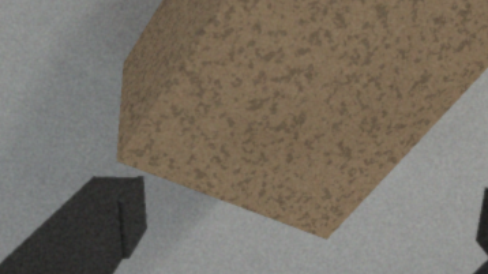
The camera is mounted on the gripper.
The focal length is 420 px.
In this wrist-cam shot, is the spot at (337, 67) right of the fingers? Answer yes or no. Yes.
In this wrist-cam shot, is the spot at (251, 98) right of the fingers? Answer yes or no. No.
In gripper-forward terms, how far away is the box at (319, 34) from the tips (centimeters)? Roughly 3.7 centimetres.
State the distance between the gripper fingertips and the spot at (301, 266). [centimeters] Roughly 25.2 centimetres.
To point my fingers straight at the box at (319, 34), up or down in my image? Up.
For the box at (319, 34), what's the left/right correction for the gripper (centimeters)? Right by 0.4 centimetres.
